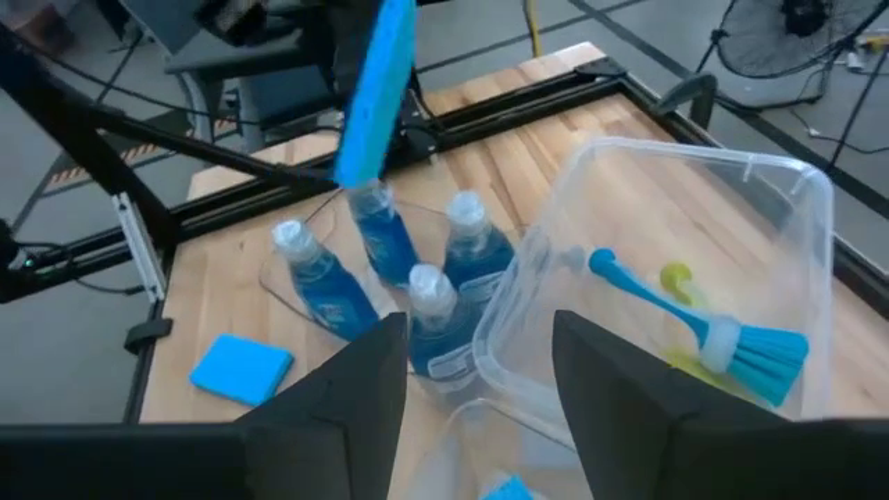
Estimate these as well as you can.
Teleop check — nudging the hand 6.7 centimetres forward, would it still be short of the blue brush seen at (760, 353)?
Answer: yes
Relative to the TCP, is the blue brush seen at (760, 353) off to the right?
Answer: yes
